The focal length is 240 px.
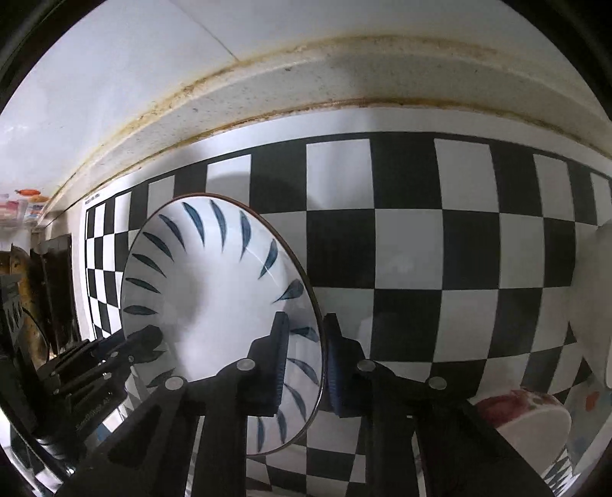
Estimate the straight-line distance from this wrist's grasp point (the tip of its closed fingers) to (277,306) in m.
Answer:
0.02

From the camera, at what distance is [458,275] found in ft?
0.37

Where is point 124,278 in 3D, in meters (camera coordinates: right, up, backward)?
(-0.154, -0.018, -0.160)

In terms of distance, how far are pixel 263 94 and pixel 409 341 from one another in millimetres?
171

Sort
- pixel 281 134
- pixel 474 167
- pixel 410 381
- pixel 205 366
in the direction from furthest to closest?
pixel 205 366 → pixel 281 134 → pixel 474 167 → pixel 410 381

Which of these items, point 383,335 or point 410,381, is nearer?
point 410,381

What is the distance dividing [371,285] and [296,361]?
63mm

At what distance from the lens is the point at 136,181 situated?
0.19 metres

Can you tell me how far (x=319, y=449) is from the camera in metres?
0.14

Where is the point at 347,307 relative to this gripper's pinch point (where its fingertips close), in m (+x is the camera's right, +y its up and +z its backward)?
(0.024, 0.008, -0.004)

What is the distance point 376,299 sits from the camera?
0.420 ft

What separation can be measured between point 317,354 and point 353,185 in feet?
0.31

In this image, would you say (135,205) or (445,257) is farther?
(135,205)

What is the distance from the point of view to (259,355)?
88 mm

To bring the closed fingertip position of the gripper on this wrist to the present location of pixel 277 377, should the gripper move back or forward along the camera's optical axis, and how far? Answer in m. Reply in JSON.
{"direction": "back", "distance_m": 0.051}

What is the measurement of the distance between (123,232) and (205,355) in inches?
6.36

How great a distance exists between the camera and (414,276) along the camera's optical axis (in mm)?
120

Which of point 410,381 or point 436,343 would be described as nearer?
point 410,381

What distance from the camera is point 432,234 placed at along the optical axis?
0.12m

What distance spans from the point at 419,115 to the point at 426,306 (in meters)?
0.12

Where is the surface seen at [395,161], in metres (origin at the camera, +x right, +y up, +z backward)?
(0.052, 0.056, -0.121)

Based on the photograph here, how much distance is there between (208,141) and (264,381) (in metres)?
0.17

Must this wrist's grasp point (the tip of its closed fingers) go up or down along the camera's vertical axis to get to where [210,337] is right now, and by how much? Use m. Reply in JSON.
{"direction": "down", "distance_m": 0.025}

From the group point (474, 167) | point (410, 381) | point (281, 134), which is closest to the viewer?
point (410, 381)

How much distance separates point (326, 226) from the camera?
13.5 cm

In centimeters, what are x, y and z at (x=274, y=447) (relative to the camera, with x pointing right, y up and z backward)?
(-1.9, -12.1, -11.4)

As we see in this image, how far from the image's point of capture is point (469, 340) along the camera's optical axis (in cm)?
10.9
